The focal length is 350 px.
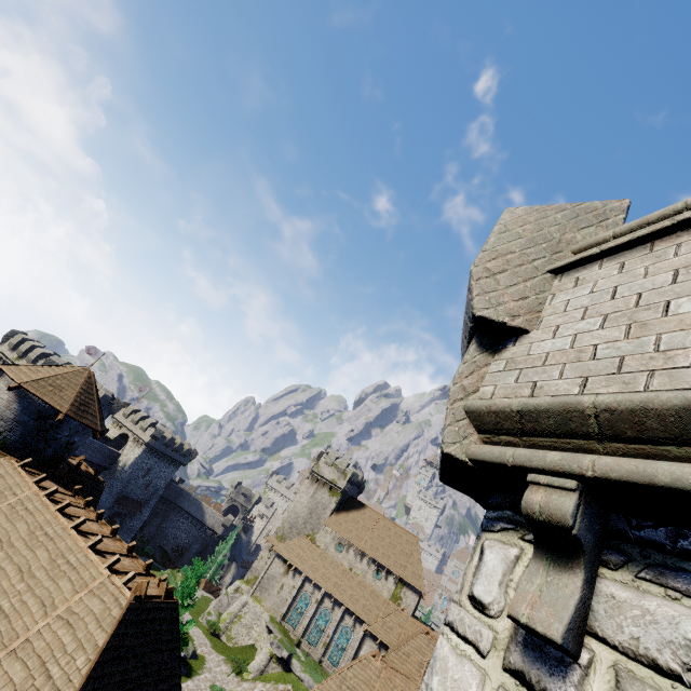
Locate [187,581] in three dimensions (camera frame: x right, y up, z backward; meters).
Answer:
(-8.28, -12.34, -18.08)

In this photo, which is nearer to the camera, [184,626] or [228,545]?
[184,626]

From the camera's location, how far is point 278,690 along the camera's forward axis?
3284cm

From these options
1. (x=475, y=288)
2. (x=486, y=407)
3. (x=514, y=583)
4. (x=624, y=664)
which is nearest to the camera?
(x=624, y=664)

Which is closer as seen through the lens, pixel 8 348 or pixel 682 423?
pixel 682 423

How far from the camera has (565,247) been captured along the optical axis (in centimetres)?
367

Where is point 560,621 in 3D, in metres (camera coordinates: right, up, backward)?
(1.15, -1.47, -1.85)

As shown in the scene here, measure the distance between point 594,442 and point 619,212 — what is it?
3070 mm

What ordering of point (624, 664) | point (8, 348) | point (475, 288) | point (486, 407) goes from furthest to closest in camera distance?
point (8, 348)
point (475, 288)
point (486, 407)
point (624, 664)

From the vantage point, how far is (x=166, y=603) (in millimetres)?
13578

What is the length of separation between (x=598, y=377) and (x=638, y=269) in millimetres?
1077

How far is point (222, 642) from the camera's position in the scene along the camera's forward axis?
39406 millimetres

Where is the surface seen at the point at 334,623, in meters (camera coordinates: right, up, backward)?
(-1.31, -32.21, -40.03)

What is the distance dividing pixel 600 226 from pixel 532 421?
2655mm

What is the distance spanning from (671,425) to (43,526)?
19.4 metres

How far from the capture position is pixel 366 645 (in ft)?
119

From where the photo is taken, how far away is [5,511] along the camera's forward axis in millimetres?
14117

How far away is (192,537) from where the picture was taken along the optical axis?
6353 cm

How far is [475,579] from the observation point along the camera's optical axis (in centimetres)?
257

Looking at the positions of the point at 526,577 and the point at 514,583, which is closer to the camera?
the point at 526,577

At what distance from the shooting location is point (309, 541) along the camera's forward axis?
47.3 m

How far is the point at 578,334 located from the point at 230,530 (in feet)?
251

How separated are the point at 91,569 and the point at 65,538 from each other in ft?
6.48
